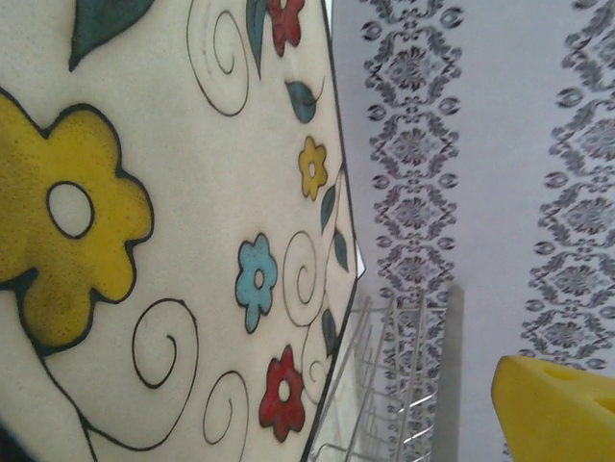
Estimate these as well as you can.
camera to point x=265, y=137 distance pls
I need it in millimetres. Approx. 155 mm
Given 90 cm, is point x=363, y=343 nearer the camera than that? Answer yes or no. Yes
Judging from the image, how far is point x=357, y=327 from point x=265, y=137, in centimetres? Approx. 30.9 cm
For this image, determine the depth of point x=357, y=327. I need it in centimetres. Approx. 41.8 cm
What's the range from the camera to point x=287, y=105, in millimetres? Approx. 174 mm
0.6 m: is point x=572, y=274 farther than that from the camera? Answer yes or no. No
